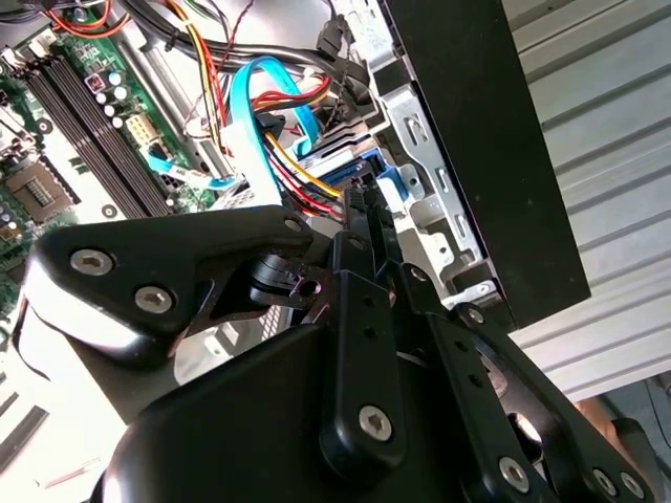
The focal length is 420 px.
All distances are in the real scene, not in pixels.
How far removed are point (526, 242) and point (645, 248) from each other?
0.949 feet

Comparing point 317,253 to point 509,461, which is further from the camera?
point 317,253

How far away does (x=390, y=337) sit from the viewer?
0.086 meters

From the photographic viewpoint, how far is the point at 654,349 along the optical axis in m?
0.428

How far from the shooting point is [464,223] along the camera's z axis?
18.0 cm

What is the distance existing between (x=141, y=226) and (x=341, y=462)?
60 millimetres

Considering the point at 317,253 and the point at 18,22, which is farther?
the point at 18,22

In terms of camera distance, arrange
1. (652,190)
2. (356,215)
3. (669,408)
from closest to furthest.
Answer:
(356,215) → (652,190) → (669,408)

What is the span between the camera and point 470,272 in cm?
19.0

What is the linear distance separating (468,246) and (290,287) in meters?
0.103

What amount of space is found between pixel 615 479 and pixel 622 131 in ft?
1.128

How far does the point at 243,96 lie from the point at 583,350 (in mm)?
431

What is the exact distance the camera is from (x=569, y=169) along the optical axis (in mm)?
350

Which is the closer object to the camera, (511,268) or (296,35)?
(511,268)

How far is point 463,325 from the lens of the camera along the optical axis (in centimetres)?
11.4

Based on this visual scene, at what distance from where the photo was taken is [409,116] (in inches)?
6.38

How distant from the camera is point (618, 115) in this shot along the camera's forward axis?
33.2cm

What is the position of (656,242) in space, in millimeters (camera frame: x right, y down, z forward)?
(298, -6, 379)

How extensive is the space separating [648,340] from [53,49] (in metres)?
0.585

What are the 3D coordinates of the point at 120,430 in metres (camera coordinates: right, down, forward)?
(-0.034, 0.028, 0.064)

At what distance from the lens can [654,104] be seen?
0.328 meters

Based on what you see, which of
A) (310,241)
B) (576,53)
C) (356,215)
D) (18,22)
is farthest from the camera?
(576,53)

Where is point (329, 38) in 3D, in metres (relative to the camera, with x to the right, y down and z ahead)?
(-0.003, -0.126, 0.246)
